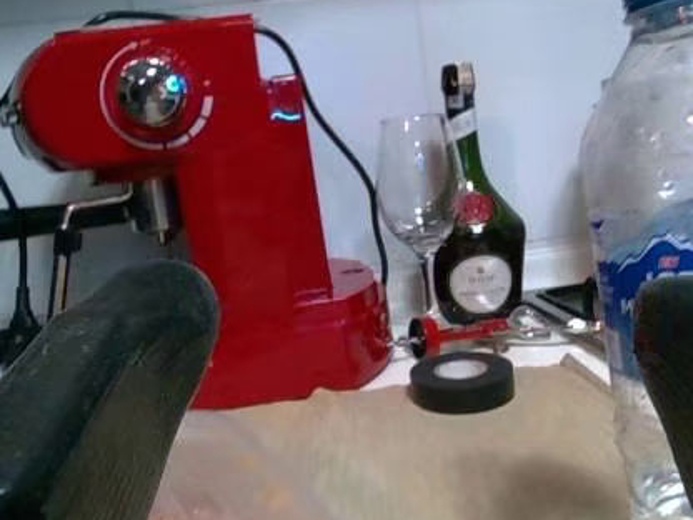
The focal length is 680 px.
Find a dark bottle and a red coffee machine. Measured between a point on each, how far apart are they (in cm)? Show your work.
Dark bottle: at (480, 257), depth ≈ 60.2 cm
Red coffee machine: at (165, 109), depth ≈ 46.8 cm
Gap in the image plane ≈ 26.1 cm
Depth gap = 60.2 − 46.8 = 13.4 cm
Straight-line distance = √(gap in the image plane² + depth gap²) = √(26.1² + 13.4²) = 29.3 cm
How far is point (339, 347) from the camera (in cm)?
50.1
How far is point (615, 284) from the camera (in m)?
0.18
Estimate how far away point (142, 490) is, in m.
0.08
